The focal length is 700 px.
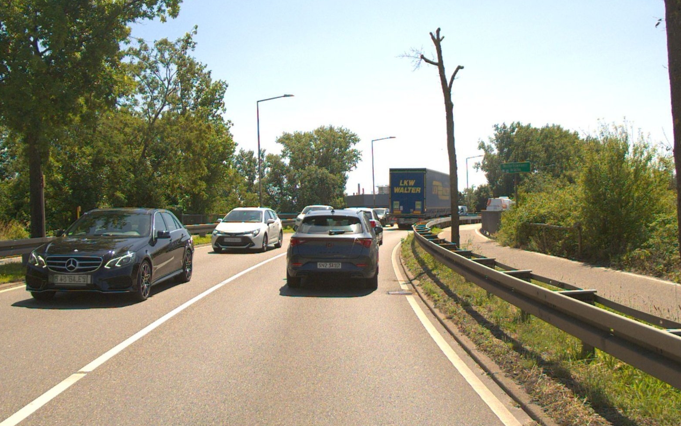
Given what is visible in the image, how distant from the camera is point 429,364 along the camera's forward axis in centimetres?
685

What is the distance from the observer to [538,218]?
20.0 meters

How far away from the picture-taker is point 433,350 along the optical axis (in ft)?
24.9

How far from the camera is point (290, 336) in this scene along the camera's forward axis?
834 centimetres

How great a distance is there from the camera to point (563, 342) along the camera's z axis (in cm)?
698

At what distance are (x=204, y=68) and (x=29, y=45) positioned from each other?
26.1m

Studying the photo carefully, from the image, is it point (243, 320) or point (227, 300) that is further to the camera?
point (227, 300)

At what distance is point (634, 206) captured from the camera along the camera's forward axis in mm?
15232

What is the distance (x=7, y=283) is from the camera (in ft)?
43.1

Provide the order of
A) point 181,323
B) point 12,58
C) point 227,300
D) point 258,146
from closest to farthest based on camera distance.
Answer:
point 181,323 → point 227,300 → point 12,58 → point 258,146

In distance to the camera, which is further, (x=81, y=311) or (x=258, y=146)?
(x=258, y=146)

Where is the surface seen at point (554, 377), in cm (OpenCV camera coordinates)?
(175, 128, 580)

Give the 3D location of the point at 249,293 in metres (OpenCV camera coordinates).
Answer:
(-1.62, 1.36, 12.47)

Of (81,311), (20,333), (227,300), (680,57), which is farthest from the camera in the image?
(227,300)

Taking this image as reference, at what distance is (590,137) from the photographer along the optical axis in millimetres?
16264

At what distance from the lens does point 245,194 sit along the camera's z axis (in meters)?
47.3

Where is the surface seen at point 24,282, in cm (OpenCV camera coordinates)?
(-614, 128, 1352)

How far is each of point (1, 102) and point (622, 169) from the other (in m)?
14.1

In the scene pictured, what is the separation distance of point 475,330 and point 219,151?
102 feet

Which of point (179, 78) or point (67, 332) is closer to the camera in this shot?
point (67, 332)

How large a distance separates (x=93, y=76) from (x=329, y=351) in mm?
14483

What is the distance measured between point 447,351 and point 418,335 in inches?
38.8

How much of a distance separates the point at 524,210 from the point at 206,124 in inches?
682
